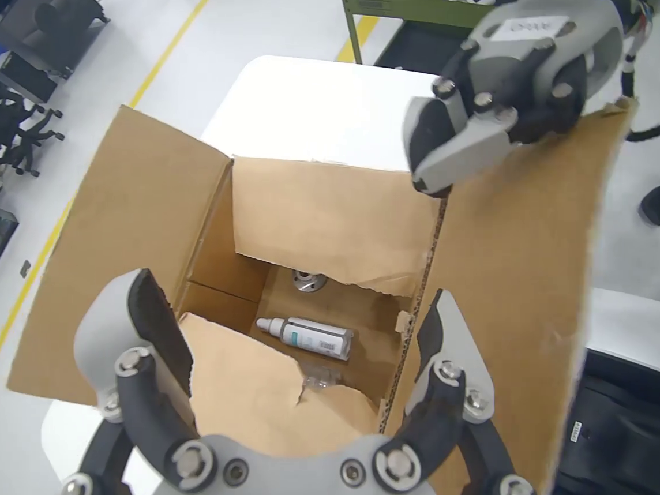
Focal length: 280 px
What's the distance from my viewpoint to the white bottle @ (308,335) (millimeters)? Around 369 millimeters.
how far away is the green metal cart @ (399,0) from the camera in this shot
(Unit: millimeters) Around 681 millimeters.
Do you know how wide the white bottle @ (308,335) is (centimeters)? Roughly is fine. Around 4 centimeters.
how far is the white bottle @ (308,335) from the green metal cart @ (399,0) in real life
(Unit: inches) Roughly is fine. Around 36 inches.
